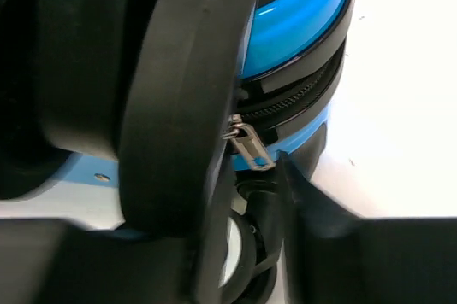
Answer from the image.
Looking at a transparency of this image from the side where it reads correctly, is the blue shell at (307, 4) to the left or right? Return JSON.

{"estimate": "right"}

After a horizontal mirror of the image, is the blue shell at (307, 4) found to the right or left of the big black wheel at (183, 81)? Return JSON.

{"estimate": "left"}

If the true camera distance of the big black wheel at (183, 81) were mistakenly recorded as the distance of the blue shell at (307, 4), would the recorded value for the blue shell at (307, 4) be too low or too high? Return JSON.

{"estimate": "too low"}

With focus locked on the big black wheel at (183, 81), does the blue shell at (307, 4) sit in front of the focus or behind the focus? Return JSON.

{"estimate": "behind the focus"}

